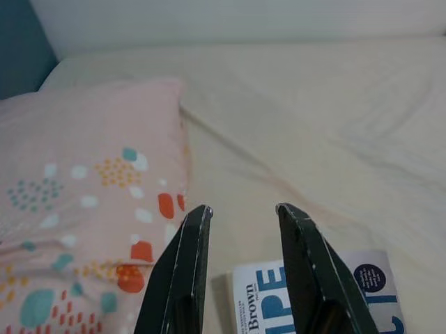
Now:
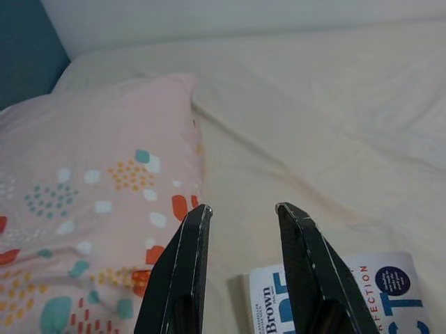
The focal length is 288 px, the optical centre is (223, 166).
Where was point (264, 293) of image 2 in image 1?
[247, 290]
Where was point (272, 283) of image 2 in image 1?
[255, 280]
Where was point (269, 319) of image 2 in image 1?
[251, 316]
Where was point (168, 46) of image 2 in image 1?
[158, 51]
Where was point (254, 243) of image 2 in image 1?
[238, 243]
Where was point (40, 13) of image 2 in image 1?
[28, 12]
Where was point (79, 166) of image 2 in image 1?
[65, 162]
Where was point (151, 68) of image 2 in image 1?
[140, 71]
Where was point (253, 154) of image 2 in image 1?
[239, 157]
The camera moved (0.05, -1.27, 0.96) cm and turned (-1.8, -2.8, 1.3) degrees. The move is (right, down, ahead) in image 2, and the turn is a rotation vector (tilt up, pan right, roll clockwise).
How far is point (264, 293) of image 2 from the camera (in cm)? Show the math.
In image 1: (247, 290)
Lens distortion: small
With the camera's turn undone = (247, 290) rotated by (1.8, 2.8, -1.3) degrees = (264, 279)
Parallax in y = 279 - 293 = -14 px
Pixels from centre = 279 - 166 = 113 px
Depth = (focal length * move down - pixels from centre * move ahead) / parallax = (288 * (-1.27) - 113 * 0.96) / (-14) = (-365.76 - 108.48) / (-14) = -474.24 / (-14) = 33.9 cm
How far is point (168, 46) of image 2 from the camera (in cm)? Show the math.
In image 1: (158, 51)
Lens distortion: small
With the camera's turn undone = (158, 51) rotated by (1.8, 2.8, -1.3) degrees = (169, 43)
Parallax in y = 43 - 46 = -3 px, too small to triangulate
Depth by eye ≈ 84.2 cm
